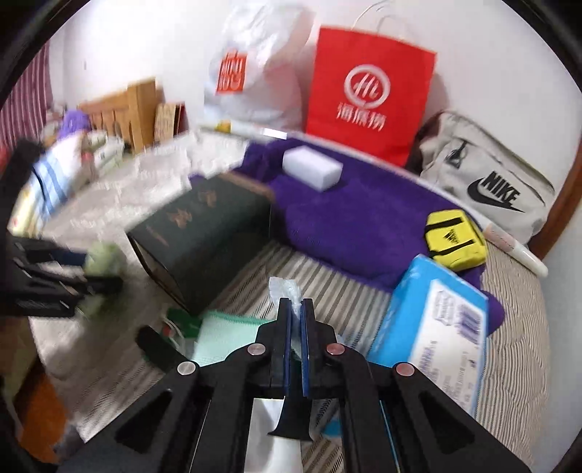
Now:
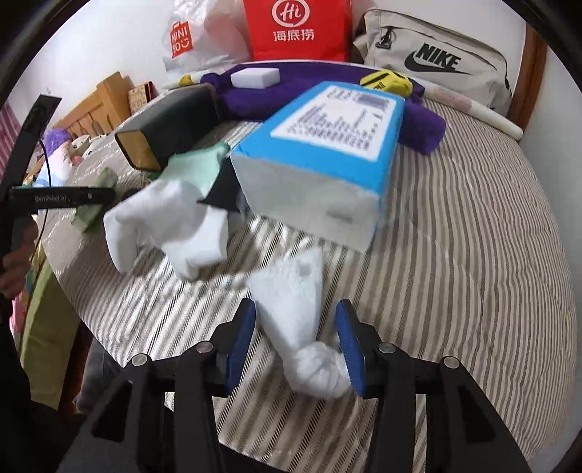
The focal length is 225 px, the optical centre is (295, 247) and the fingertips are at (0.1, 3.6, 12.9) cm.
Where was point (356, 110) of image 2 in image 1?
[458, 355]
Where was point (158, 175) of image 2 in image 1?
[189, 329]
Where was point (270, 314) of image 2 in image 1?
out of view
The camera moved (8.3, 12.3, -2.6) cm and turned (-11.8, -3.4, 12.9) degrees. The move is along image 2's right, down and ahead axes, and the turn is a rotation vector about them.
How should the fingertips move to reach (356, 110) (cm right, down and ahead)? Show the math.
Match in image 1: (458, 355)
Lens distortion: too large to triangulate
Depth: about 13.7 cm
Right of the camera: about 4.4 cm
Down from the camera: about -10.0 cm
Offset = (right, down, depth) - fingertips = (4.4, -10.0, 13.7) - (0.1, 3.6, 12.9) = (4.3, -13.6, 0.8) cm
Between the fingers? no
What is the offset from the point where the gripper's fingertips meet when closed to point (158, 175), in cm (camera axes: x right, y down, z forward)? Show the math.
Match in image 1: (189, 329)
Lens distortion: too large to triangulate
Depth: about 20.6 cm
Right of the camera: about -15.3 cm
Down from the camera: about -8.0 cm
Offset = (right, down, depth) - fingertips = (-15.3, -8.0, 20.6) - (0.1, 3.6, 12.9) = (-15.4, -11.6, 7.7) cm
Between the fingers? no
